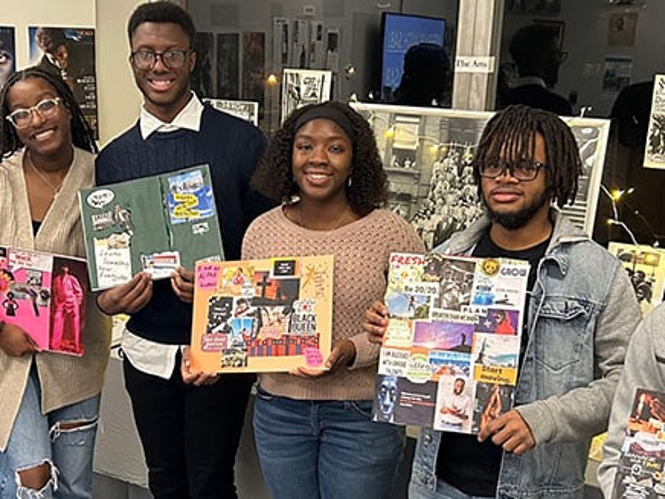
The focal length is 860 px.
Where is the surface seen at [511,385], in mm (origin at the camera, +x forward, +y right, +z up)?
(1725, 352, -268)

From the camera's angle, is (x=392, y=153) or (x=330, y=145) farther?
(x=392, y=153)

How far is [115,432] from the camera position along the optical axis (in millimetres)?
3073

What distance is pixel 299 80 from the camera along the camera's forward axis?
322 cm

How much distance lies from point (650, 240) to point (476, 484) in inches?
43.7

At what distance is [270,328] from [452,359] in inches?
18.4

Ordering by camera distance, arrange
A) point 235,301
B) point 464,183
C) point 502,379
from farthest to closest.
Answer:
point 464,183 → point 235,301 → point 502,379

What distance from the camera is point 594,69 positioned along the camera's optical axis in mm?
2611

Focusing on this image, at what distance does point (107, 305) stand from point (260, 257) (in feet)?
1.37

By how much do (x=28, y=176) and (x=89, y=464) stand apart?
804mm

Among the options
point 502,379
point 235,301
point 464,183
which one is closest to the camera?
point 502,379

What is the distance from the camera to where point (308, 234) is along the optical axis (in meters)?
2.04

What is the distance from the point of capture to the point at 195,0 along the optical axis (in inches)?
141

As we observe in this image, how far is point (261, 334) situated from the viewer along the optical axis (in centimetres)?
204

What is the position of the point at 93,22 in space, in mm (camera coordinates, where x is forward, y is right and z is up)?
(3635, -1017, 967)

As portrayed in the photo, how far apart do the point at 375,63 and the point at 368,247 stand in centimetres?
122

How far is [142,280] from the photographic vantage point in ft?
6.97

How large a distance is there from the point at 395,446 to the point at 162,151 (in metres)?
0.95

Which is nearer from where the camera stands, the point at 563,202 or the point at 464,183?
the point at 563,202

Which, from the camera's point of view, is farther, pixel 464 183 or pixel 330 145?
pixel 464 183

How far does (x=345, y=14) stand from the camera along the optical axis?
3.12 metres

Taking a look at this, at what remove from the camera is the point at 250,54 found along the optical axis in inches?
133

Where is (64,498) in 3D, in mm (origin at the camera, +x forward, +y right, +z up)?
(2321, -729, -677)
